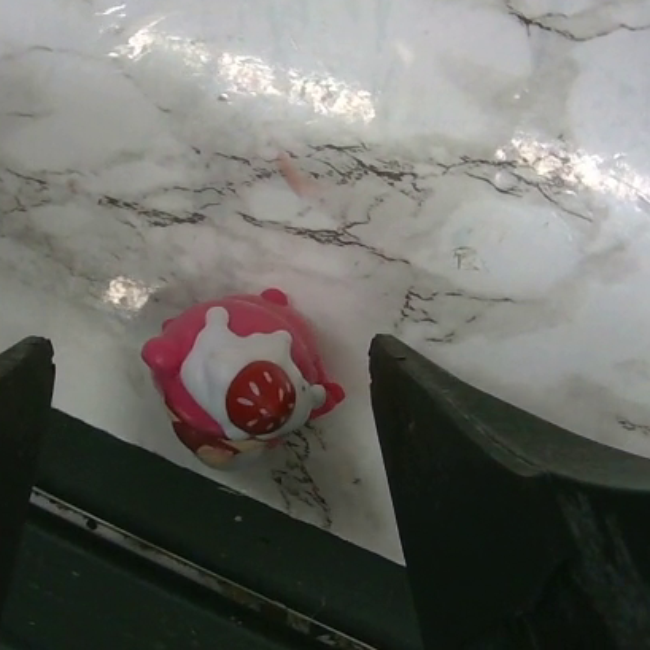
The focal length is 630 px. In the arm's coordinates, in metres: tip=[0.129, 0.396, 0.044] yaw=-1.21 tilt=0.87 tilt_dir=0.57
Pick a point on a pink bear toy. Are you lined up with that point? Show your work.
Pink bear toy: at (236, 364)
Spot straight below the gripper: (209, 354)
Gap right in the image ≈ 0.014 m
Gap up in the image ≈ 0.002 m
Image right, in the arm's axes = (cos(yaw), sin(yaw)) = (cos(-1.21), sin(-1.21)) = (0.353, -0.936)
Image up, in the arm's axes = (-sin(yaw), cos(yaw)) = (0.936, 0.353)
Move = gap right · image right + gap up · image up = 0.014 · (0.353, -0.936) + 0.002 · (0.936, 0.353) = (0.007, -0.012) m
Target = tip + move = (0.129, 0.396) + (0.007, -0.012) = (0.136, 0.384) m
Length of the move = √(0.007² + (-0.012)²) = 0.014 m
Lined up (within 0.02 m)? 0.014 < 0.02, so yes
